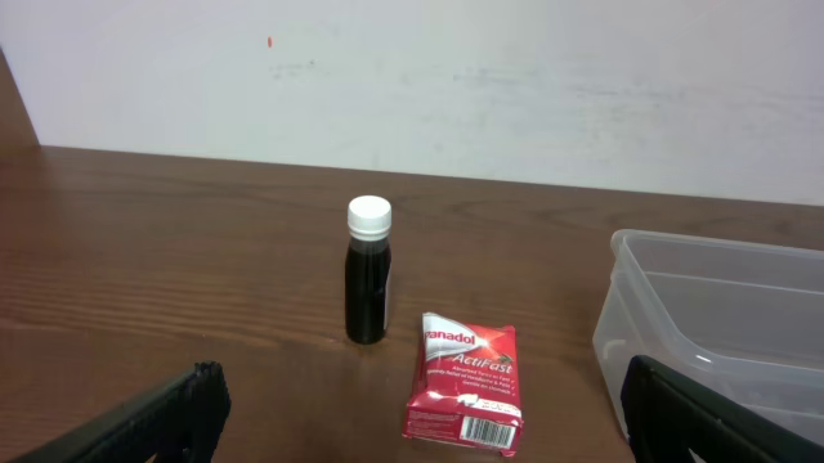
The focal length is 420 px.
distance camera to the white cap ... 28.0 cm
L/R offset to the white cap ... left: 3.0 cm
